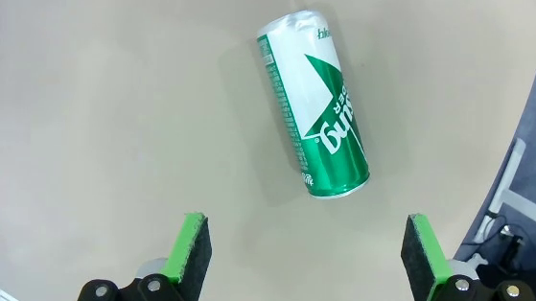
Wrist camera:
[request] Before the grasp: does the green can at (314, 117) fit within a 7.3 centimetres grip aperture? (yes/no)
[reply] yes
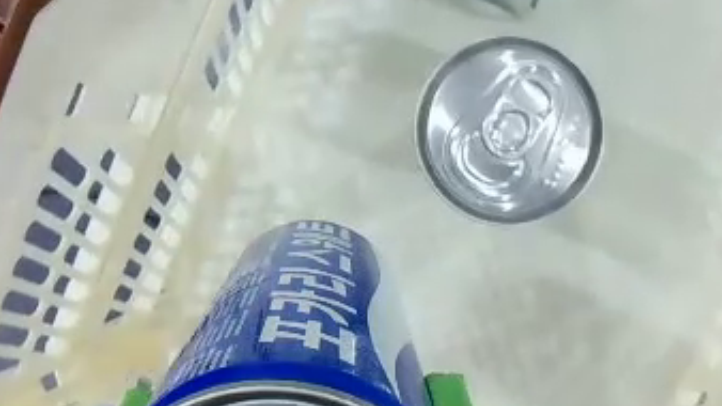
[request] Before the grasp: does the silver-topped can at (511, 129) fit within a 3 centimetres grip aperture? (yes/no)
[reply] no
